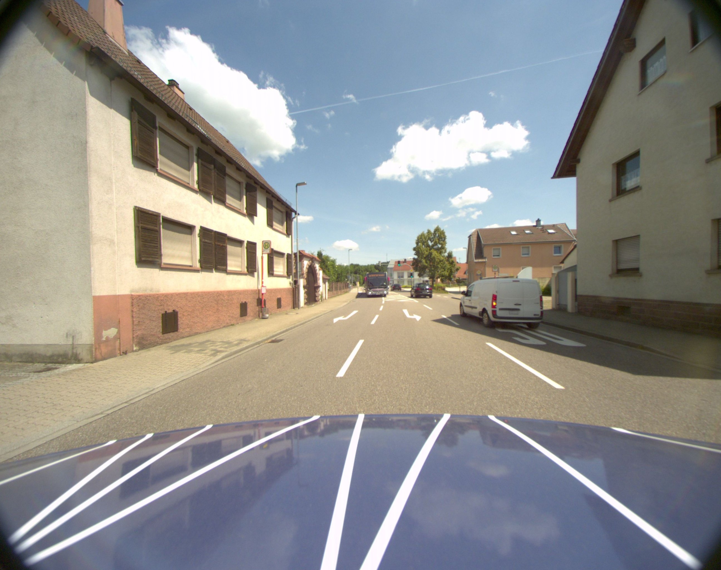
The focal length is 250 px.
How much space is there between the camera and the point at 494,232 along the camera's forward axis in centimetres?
3687

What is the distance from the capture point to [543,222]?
36.5m

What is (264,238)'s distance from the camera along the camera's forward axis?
42.5 ft

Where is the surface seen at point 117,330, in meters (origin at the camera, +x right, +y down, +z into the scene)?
(-5.64, 0.98, 5.85)

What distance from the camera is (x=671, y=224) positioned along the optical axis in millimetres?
7557

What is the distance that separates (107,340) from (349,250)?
4434 cm

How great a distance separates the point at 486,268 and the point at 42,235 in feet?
126

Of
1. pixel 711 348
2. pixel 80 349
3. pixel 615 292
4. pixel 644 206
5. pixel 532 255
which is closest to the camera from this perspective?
pixel 80 349

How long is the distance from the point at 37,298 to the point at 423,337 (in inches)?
362

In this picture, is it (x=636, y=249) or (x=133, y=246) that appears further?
(x=636, y=249)

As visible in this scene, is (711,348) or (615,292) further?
(615,292)

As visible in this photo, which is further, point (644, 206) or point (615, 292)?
point (615, 292)

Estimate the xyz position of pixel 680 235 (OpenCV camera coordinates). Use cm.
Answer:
(919, -152, 731)

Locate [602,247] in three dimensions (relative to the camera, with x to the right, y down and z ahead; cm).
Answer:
(977, -166, 1028)

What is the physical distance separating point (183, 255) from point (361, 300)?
1935cm

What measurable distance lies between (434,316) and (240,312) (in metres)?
9.09

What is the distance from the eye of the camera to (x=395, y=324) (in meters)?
10.4

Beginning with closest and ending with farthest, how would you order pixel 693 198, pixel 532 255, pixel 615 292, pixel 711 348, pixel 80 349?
pixel 80 349, pixel 711 348, pixel 693 198, pixel 615 292, pixel 532 255

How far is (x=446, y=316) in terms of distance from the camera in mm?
12989

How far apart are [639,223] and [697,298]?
300 centimetres

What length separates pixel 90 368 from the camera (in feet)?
17.4

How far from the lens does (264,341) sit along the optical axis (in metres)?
8.07

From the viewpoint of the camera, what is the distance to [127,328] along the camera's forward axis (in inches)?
239
